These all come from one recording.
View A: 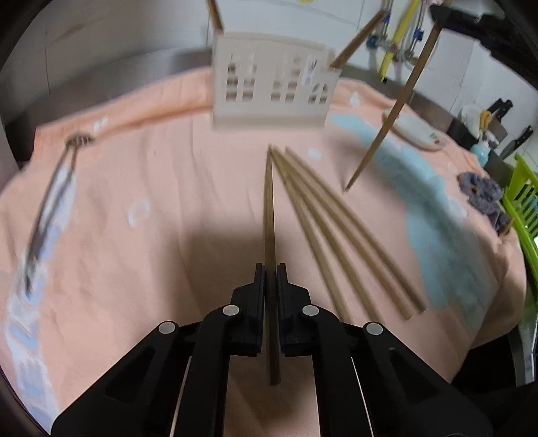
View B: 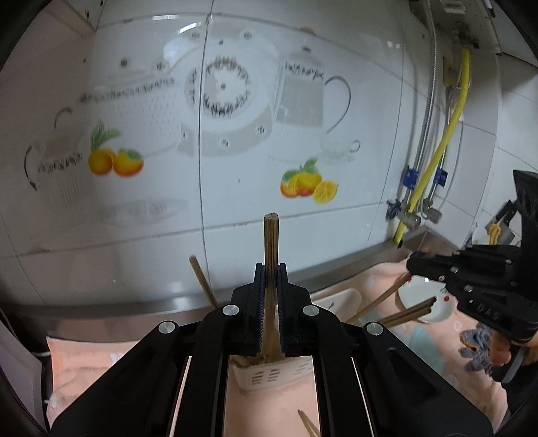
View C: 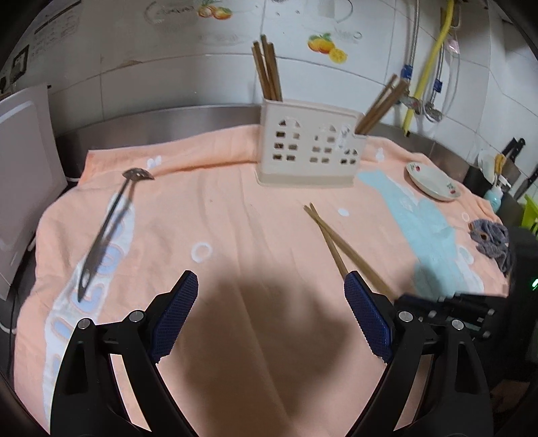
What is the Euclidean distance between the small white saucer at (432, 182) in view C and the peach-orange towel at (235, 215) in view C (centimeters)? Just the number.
55.9

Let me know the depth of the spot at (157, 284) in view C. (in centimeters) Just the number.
17.9

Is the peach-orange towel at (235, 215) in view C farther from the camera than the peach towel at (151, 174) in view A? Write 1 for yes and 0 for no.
1

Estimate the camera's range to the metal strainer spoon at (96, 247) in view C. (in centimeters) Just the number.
19.0

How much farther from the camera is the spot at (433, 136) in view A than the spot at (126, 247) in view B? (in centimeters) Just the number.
19.8

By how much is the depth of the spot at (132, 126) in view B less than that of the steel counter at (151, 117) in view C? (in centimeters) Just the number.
16.1

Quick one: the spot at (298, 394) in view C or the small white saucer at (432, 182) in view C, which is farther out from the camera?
small white saucer at (432, 182) in view C

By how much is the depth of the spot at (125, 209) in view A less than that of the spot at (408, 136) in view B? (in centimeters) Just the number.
16.4

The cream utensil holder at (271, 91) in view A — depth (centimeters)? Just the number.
24.4

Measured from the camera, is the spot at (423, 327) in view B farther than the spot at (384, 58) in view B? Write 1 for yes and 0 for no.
1

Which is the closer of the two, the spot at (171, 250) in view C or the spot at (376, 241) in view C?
spot at (171, 250) in view C

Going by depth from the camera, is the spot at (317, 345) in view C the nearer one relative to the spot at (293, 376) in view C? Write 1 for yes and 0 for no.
0

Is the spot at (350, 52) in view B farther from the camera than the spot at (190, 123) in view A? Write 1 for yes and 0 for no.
0

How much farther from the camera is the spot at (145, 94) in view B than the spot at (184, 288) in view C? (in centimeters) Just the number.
5.2

